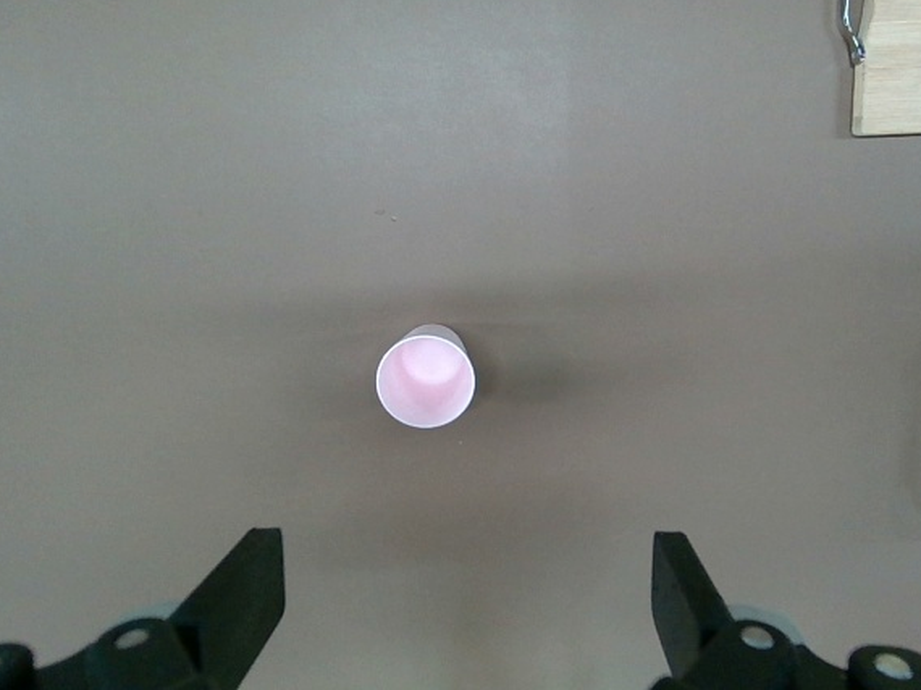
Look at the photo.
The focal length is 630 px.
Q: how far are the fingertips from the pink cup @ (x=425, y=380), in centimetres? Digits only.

40.8

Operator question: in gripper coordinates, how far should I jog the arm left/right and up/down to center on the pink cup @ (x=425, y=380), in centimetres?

left by 6.7; down by 3.7

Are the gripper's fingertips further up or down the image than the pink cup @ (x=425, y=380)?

down

